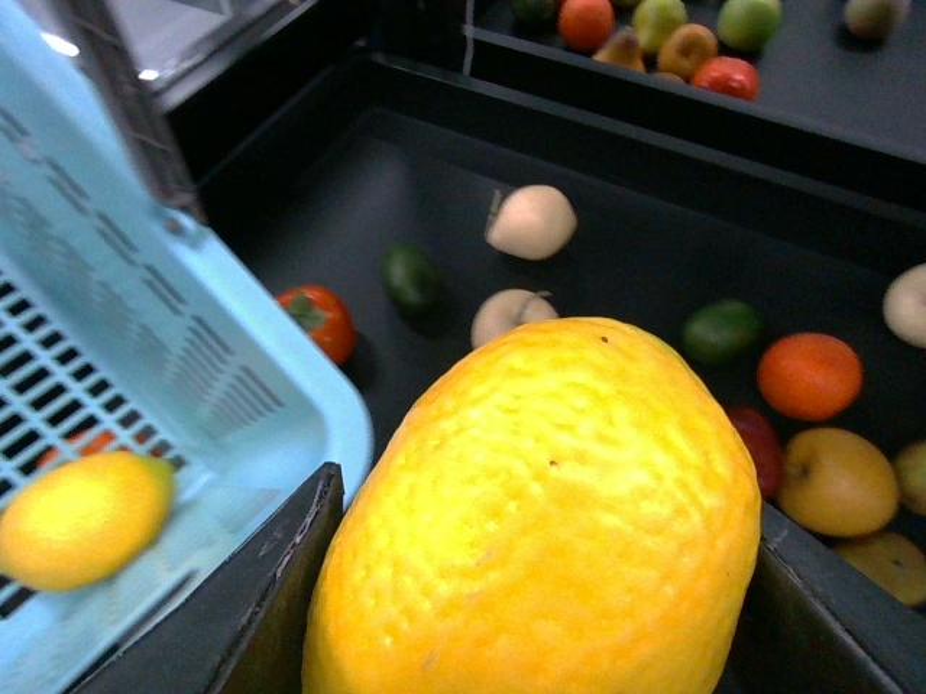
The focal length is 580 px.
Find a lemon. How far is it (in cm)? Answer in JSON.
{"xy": [547, 535], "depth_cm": 6.4}
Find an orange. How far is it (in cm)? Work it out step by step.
Pixel: (808, 376)
Edges: (809, 333), (809, 420)
Size in the image = 420 - 333 = 87 px
Real size ≈ 8.1 cm
Depth = focal length * real size / size in the image = 580 * 8.1 / 87 = 54.0 cm
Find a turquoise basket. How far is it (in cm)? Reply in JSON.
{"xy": [142, 339], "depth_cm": 32.0}
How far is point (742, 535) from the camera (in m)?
0.070
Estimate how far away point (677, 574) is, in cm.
6.4
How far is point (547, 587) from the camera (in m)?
0.062
